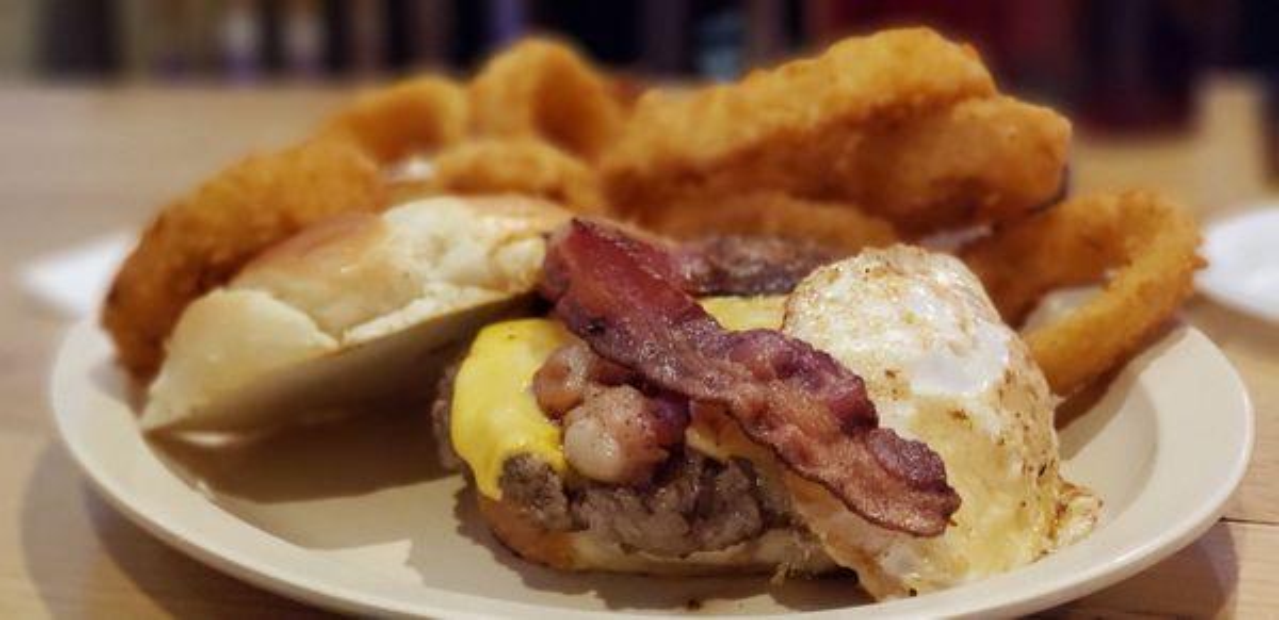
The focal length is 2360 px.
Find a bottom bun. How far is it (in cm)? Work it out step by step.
Pixel: (644, 563)
Opposite edges: (495, 533), (836, 567)
Apparent size = sqrt((836 - 495)^2 + (567 - 533)^2) = 343 px
True size: about 7.7 cm
Depth = focal length * true size / apparent size = 2360 * 7.7 / 343 = 53.0 cm
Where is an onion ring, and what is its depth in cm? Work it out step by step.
Pixel: (1088, 258)
Opposite edges: (998, 307), (1199, 239)
Apparent size = sqrt((1199 - 998)^2 + (307 - 239)^2) = 212 px
True size: about 5.5 cm
Depth = focal length * true size / apparent size = 2360 * 5.5 / 212 = 61.2 cm
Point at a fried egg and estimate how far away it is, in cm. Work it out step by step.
Pixel: (943, 408)
Opposite edges: (875, 250), (998, 569)
Apparent size = sqrt((998 - 875)^2 + (569 - 250)^2) = 342 px
True size: about 7.5 cm
Depth = focal length * true size / apparent size = 2360 * 7.5 / 342 = 51.8 cm
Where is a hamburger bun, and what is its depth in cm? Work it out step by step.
Pixel: (350, 312)
Opposite edges: (146, 405), (563, 218)
Apparent size = sqrt((563 - 146)^2 + (405 - 218)^2) = 457 px
True size: about 11.4 cm
Depth = focal length * true size / apparent size = 2360 * 11.4 / 457 = 58.9 cm
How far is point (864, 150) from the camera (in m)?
0.626
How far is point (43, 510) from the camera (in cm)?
61.0
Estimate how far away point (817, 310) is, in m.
0.529
